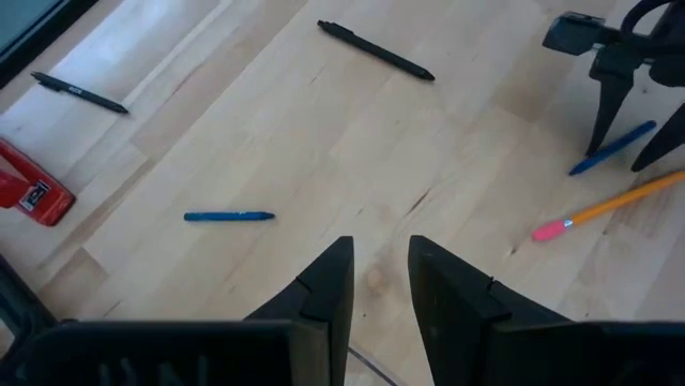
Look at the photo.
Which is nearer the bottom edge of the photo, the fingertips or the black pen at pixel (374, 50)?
The fingertips
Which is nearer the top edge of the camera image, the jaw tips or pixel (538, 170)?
Pixel (538, 170)
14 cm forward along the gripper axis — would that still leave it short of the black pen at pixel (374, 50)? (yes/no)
Yes
